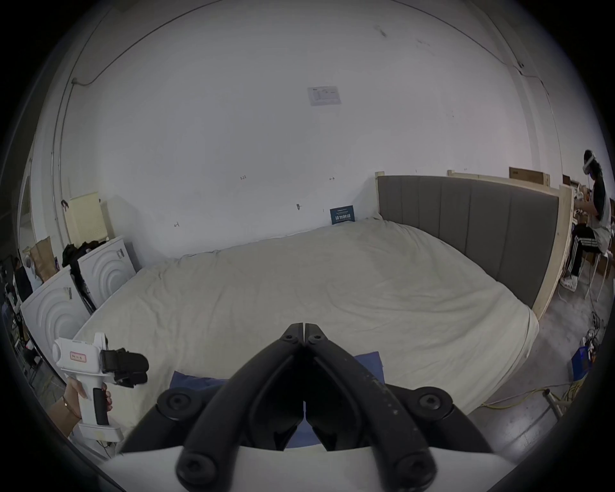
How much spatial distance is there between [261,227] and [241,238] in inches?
7.14

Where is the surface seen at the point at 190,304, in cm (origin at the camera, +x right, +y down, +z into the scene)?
(-45.5, 22.4, 58.7)

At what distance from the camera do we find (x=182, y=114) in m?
0.906

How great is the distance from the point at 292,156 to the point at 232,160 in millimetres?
423

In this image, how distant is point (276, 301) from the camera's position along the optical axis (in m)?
0.559

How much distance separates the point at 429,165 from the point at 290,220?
127.4 centimetres

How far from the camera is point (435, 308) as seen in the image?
14.92 inches

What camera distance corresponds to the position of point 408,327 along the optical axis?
36.0cm

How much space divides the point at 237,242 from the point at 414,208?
3.874 feet

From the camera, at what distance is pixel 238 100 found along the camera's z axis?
3.106ft

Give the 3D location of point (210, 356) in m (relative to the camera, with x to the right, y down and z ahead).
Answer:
(-0.247, 0.280, 0.366)

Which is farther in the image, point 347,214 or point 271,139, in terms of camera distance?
point 347,214

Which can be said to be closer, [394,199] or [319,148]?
[394,199]

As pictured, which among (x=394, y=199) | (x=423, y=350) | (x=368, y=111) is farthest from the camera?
(x=368, y=111)

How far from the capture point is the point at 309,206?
1.269 m

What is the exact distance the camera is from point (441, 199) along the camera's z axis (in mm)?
582

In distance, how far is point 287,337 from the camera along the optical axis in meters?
0.090

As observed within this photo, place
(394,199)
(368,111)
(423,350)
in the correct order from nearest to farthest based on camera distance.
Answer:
(423,350) → (394,199) → (368,111)

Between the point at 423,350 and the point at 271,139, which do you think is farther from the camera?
the point at 271,139

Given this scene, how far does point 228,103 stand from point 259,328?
1395 mm

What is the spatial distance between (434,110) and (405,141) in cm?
53.4

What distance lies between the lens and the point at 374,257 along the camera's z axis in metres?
0.697

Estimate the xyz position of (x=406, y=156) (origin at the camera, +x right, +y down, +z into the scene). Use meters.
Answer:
(0.797, -0.723, 1.206)
